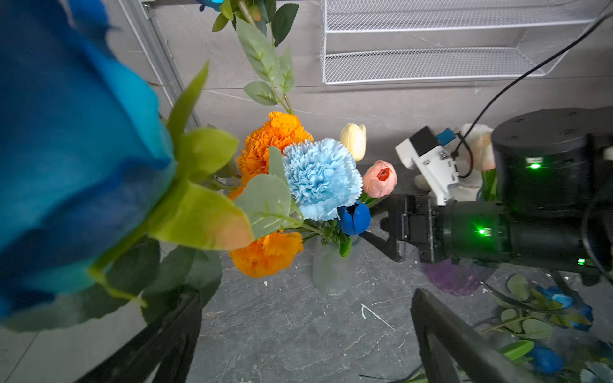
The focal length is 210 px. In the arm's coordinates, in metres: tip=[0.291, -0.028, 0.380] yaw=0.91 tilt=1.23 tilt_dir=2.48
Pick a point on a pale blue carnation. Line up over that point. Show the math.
Pale blue carnation: pixel (319, 178)
Where the gripper would land: (309, 374)
Offset right in the picture ≈ 0.011 m
Offset up in the picture ≈ 0.086 m
Picture right, in the arm's axes = (cos(yaw), sin(yaw)) = (cos(0.91), sin(0.91)) = (0.614, 0.790)
Picture up, in the arm's axes = (-sin(yaw), cos(yaw)) = (-0.790, 0.614)
Move = offset right × picture right + offset up × picture up = 0.011 × (0.614, 0.790) + 0.086 × (-0.790, 0.614) = (-0.061, 0.061) m
Target = tip + move = (0.291, -0.028) + (-0.061, 0.061) = (0.230, 0.033) m
Length of the move = √((-0.061)² + 0.061²) = 0.086 m
Lined up to begin with (within 0.02 m)? 0.086 ≥ 0.02, so no
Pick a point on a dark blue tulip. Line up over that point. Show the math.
Dark blue tulip: pixel (353, 219)
Where the gripper would land: (309, 374)
Offset right in the picture ≈ 0.049 m
Offset up in the picture ≈ 0.098 m
Picture right, in the arm's axes = (cos(yaw), sin(yaw)) = (cos(0.91), sin(0.91)) = (0.614, 0.790)
Picture up, in the arm's axes = (-sin(yaw), cos(yaw)) = (-0.790, 0.614)
Move = offset right × picture right + offset up × picture up = 0.049 × (0.614, 0.790) + 0.098 × (-0.790, 0.614) = (-0.047, 0.099) m
Target = tip + move = (0.291, -0.028) + (-0.047, 0.099) = (0.244, 0.071) m
Length of the move = √((-0.047)² + 0.099²) = 0.110 m
Lined up to begin with (within 0.02 m)? 0.110 ≥ 0.02, so no
